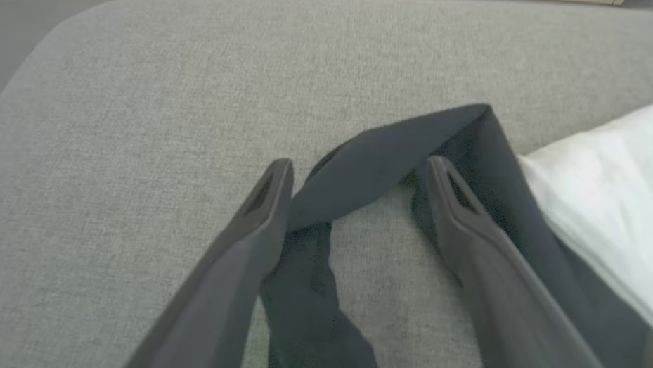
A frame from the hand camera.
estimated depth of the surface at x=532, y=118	17.3 centimeters
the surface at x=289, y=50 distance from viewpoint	21.2 centimeters
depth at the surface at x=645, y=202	11.8 centimeters
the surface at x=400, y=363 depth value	13.6 centimeters
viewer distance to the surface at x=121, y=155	19.1 centimeters
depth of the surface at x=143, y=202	17.8 centimeters
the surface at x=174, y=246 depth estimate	16.6 centimeters
